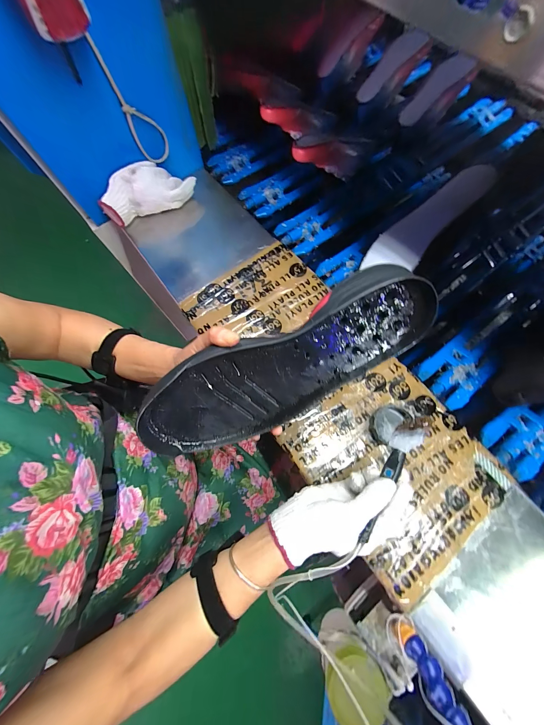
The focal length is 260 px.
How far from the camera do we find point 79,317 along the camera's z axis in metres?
0.358

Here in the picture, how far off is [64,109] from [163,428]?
52.8cm

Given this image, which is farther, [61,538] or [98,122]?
[98,122]

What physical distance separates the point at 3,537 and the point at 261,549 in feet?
0.756

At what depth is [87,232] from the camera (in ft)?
6.732

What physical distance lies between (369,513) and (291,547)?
98 millimetres

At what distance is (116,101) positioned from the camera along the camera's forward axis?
0.430 meters

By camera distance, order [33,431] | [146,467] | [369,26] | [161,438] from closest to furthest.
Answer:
1. [33,431]
2. [161,438]
3. [146,467]
4. [369,26]

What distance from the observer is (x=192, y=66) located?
48.4 cm

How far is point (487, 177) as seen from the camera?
437mm

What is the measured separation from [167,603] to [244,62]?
1.162 metres

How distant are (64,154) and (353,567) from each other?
2.980 ft

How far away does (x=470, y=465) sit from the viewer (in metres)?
0.384

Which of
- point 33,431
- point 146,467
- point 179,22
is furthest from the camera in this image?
point 179,22

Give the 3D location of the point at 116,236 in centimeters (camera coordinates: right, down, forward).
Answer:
(-36.9, -30.0, 61.5)

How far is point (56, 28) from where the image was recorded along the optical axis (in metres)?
0.315

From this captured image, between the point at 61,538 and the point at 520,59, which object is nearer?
the point at 61,538

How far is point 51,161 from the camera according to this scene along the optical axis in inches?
17.54

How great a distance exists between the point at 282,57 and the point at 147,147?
524mm

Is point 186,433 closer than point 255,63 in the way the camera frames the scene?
Yes

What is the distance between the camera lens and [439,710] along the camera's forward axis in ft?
0.821

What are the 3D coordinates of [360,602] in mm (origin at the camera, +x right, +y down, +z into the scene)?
(140, 377, 408)

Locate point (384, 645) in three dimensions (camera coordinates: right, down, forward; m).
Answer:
(0.158, 0.398, 0.364)
